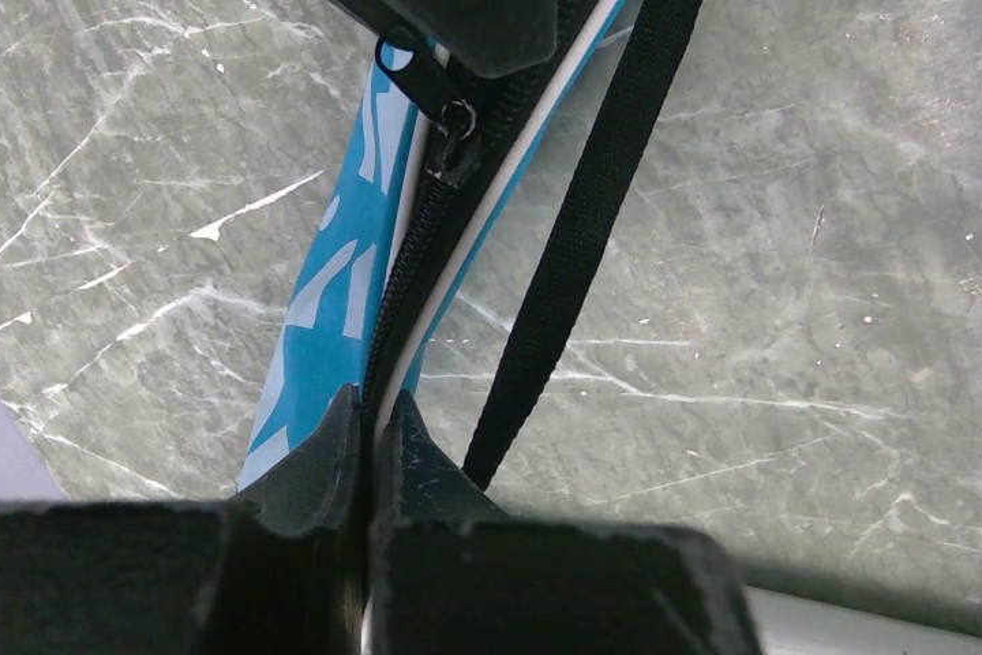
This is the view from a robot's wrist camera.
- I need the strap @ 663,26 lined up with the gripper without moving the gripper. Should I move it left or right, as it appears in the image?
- left
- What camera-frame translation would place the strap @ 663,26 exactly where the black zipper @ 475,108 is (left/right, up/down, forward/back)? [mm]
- 85 millimetres to the left, 76 millimetres down, 117 millimetres back
